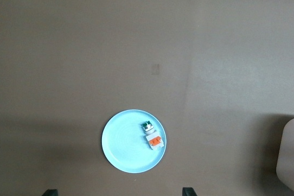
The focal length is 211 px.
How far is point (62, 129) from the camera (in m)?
0.62
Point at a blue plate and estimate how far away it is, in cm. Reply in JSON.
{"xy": [134, 140], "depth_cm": 61.4}
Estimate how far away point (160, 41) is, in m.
0.59
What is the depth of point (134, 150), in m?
0.61
